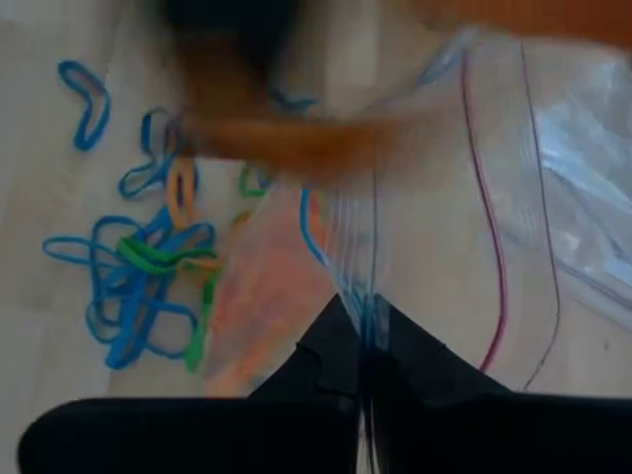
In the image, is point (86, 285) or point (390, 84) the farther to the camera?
point (390, 84)

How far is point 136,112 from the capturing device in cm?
32.3

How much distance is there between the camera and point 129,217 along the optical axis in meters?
0.299

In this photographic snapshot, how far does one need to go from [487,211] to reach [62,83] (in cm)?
35.2

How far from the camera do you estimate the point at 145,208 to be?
304mm

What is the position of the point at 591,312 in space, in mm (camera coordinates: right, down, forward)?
(233, 64, 359)

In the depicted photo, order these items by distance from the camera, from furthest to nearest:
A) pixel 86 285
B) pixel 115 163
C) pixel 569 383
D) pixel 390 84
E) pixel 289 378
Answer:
pixel 390 84 > pixel 569 383 > pixel 115 163 > pixel 86 285 > pixel 289 378

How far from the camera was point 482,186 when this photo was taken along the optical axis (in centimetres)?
37.1

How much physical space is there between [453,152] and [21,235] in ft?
1.108

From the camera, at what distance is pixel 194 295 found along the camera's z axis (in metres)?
0.293

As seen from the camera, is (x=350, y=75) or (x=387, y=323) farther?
(x=350, y=75)

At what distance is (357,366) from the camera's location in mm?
68

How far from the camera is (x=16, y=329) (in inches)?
10.45

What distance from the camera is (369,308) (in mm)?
92

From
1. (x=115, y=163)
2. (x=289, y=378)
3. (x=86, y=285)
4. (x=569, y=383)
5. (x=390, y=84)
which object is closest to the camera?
(x=289, y=378)

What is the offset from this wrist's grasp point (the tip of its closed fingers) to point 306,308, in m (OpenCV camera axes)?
(-0.017, 0.032, 0.198)

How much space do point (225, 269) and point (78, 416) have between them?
0.271 meters

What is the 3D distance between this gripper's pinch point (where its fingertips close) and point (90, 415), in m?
0.079

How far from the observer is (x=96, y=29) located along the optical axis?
33.5cm

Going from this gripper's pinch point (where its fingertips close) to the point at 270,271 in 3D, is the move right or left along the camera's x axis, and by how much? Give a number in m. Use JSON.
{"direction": "left", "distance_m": 0.043}

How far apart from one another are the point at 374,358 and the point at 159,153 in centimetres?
28.4

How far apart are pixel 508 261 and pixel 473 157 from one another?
0.314 ft

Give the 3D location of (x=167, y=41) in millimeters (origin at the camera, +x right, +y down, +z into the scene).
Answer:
(-120, -159, 345)

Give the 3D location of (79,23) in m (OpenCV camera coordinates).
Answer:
(-0.186, -0.169, 0.333)

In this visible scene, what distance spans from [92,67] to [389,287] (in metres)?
0.283

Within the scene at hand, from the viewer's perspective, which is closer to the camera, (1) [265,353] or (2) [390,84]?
(1) [265,353]

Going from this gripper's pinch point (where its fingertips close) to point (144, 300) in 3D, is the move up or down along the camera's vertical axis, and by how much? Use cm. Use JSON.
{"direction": "down", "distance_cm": 2.4}
